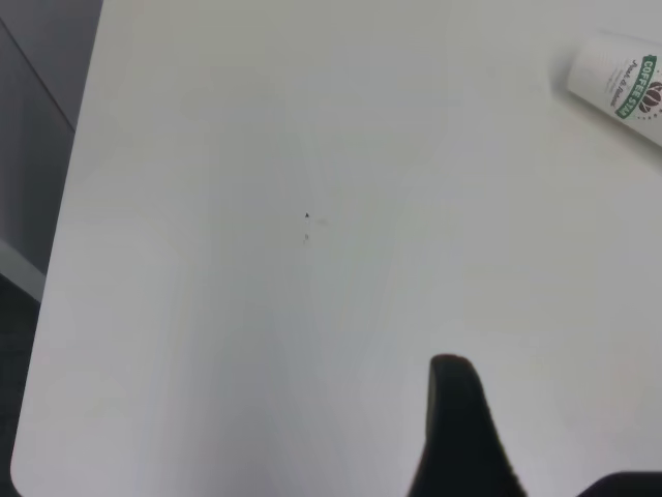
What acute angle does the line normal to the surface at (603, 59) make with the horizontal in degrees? 39
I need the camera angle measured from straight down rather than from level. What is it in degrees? 24
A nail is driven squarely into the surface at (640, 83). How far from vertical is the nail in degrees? 63
